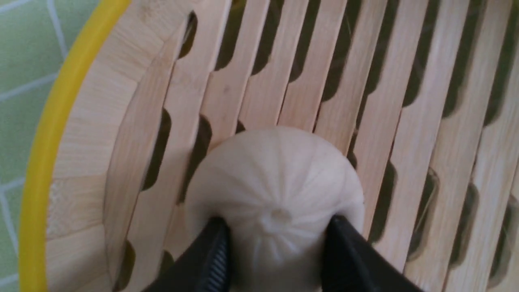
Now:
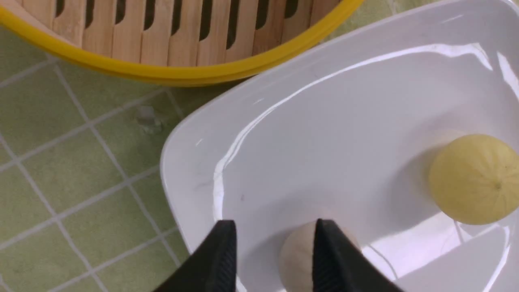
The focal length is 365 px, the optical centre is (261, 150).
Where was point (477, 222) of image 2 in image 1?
out of view
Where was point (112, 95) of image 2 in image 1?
out of view
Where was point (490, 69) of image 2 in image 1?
out of view
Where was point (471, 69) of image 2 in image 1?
out of view
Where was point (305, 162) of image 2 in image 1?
out of view
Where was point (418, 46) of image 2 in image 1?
out of view
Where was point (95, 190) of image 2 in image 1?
out of view
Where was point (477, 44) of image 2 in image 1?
out of view
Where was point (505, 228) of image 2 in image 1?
out of view
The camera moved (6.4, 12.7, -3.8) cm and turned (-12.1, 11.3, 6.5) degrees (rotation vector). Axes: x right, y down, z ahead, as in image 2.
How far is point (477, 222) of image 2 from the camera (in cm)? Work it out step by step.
Same point in image 1: out of view, so can't triangulate
Depth ≈ 21.8 cm
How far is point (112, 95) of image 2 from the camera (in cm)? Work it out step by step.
Same point in image 1: out of view, so can't triangulate
Depth ≈ 21.1 cm
